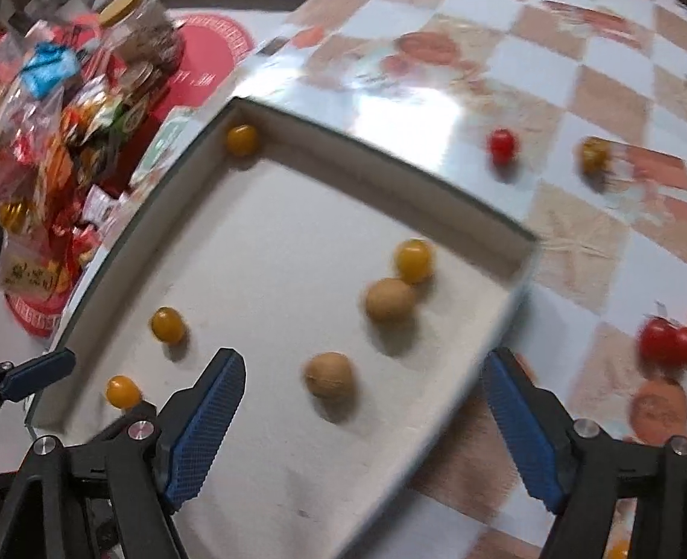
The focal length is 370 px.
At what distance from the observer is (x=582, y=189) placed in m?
0.190

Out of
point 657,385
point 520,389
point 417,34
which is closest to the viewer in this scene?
point 520,389

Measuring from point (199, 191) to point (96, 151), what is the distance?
0.401 m

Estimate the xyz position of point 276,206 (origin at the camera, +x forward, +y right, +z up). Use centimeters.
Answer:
(22.6, -4.2, 4.5)

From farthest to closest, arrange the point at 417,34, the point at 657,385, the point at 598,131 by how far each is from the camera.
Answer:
1. the point at 417,34
2. the point at 598,131
3. the point at 657,385

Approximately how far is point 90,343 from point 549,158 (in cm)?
33.6

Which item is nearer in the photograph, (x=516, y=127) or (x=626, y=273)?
(x=626, y=273)

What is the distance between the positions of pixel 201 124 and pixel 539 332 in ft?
0.927

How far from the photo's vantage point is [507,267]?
18.7cm

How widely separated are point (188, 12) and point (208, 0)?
0.111m

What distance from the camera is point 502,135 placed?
0.191 meters

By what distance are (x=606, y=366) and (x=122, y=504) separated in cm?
21.5

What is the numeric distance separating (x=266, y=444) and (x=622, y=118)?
317 mm

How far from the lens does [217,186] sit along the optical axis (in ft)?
0.790

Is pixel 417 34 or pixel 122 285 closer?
pixel 122 285

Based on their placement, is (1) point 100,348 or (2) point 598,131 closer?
(2) point 598,131

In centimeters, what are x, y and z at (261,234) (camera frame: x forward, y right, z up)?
(22.2, -5.0, 2.7)

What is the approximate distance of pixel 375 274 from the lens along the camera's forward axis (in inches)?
7.90

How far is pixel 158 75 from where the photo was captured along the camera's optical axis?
55.0cm

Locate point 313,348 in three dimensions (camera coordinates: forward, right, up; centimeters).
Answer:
(19.5, -1.6, -3.6)

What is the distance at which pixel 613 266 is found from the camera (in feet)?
0.572

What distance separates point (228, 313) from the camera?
0.689ft

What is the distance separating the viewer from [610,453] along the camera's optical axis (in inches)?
2.39
